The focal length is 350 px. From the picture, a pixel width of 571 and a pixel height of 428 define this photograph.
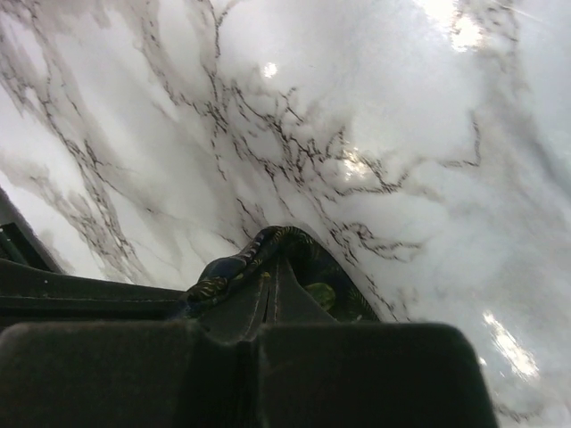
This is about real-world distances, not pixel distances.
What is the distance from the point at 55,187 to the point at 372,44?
0.210 m

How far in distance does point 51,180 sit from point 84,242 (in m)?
0.044

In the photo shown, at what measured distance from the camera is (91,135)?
0.193 metres

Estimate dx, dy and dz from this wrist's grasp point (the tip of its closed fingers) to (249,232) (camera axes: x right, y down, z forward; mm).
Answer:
(-12, -12, 16)

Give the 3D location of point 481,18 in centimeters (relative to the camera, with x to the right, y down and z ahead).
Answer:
(5.7, -5.8, 10.2)

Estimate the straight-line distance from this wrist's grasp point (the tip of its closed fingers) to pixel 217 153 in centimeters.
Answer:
5.5

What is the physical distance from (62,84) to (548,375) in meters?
0.262

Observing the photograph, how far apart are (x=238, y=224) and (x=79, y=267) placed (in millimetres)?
144

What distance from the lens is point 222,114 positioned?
0.151m

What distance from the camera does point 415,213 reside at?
0.129 meters

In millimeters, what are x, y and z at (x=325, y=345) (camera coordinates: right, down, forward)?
(3, 12, 33)

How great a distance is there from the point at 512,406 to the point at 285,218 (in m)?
0.116

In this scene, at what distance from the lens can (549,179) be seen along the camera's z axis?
0.107 metres

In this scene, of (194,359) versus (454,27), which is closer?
(194,359)

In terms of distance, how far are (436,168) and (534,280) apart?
0.165ft

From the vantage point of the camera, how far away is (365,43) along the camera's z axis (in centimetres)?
11.8

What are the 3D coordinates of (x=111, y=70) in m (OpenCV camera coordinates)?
(-0.088, -0.072, 0.172)

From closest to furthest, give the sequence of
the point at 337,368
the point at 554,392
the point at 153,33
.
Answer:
the point at 337,368 → the point at 554,392 → the point at 153,33

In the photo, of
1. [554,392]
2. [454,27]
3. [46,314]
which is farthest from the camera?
[554,392]

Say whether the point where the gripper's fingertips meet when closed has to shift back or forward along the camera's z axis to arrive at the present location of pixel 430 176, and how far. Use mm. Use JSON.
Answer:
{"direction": "back", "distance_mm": 27}

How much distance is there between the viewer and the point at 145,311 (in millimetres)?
89

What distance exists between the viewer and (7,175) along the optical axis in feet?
0.800

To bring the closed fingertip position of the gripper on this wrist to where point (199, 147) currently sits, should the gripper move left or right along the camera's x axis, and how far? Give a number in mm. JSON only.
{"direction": "left", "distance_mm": 35}

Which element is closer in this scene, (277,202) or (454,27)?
(454,27)

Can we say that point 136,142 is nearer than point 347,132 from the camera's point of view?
No

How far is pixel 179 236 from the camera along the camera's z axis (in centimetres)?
18.6

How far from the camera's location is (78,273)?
0.242m
